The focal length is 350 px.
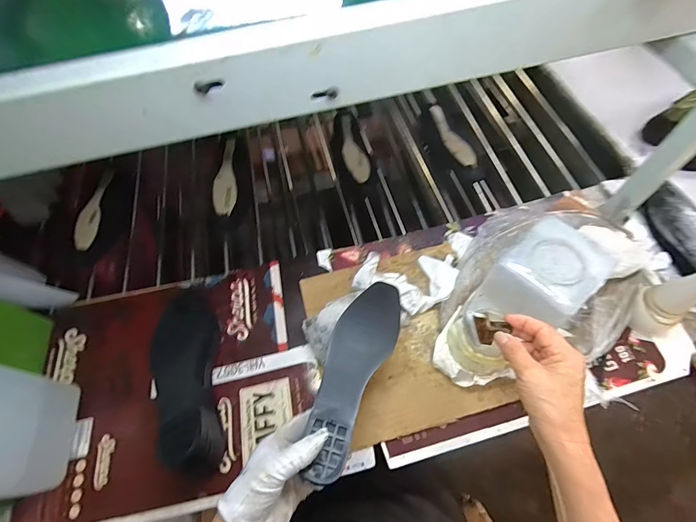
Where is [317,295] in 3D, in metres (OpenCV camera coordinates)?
(-0.049, 0.056, 0.557)

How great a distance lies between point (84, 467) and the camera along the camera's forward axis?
475 mm

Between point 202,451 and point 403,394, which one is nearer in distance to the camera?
point 202,451

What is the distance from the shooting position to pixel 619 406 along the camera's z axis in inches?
46.73

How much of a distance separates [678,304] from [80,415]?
845 mm

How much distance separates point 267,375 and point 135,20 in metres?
1.392

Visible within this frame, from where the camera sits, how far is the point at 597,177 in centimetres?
70.8

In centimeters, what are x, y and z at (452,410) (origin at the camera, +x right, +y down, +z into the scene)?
(13.9, 19.9, 46.0)

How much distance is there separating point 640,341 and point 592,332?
9.2cm

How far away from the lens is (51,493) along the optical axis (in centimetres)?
45.7

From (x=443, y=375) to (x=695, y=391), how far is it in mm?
1346

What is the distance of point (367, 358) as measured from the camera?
0.430m

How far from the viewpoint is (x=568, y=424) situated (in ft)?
1.044

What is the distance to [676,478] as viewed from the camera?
107.0cm

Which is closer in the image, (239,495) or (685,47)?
(239,495)

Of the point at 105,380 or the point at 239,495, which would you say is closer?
the point at 239,495

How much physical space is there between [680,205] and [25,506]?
3.562 ft

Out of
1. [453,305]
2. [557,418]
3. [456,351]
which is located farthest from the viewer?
[453,305]

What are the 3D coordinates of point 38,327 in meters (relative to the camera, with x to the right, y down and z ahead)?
(-0.658, 0.141, 0.734)

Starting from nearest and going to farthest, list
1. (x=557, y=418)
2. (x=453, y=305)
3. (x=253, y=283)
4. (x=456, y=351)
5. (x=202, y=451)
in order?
(x=557, y=418), (x=202, y=451), (x=456, y=351), (x=453, y=305), (x=253, y=283)

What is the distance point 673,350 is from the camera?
0.491 meters

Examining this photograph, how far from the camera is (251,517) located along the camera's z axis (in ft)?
1.043

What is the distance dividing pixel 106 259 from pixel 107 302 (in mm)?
168
